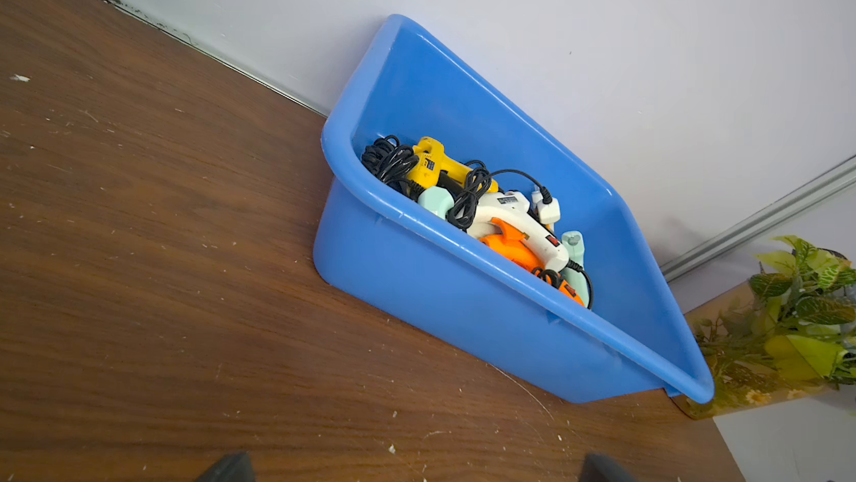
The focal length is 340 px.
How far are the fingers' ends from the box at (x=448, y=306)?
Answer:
185mm.
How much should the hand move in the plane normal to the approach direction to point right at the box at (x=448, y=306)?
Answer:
32mm right and 66mm down.
